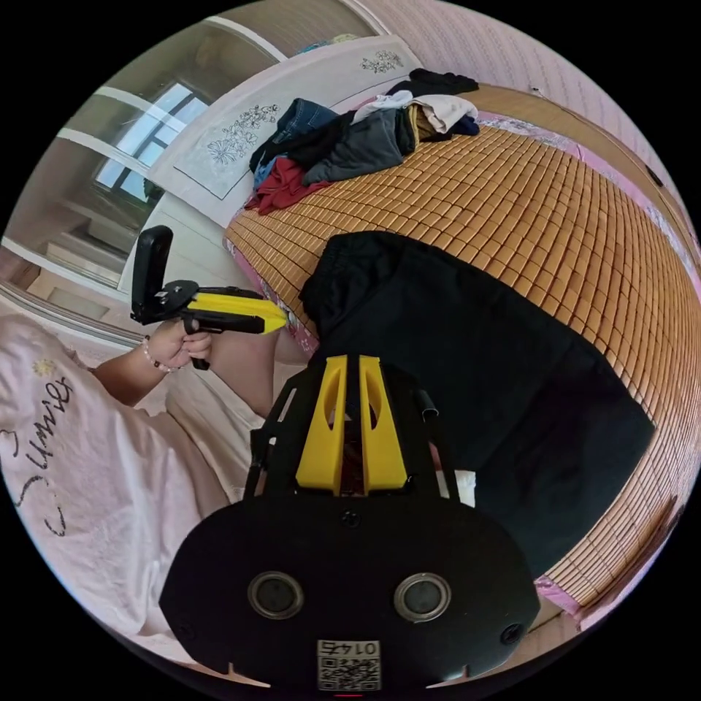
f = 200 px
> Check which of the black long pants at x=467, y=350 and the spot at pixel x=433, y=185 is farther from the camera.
the spot at pixel x=433, y=185
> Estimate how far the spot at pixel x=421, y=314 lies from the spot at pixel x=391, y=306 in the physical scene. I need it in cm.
5 centimetres
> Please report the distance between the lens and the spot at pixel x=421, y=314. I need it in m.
0.30 metres
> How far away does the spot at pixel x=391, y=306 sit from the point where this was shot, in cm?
32 centimetres
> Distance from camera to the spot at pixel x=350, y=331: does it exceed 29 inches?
no
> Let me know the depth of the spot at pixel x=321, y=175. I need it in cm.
57 centimetres
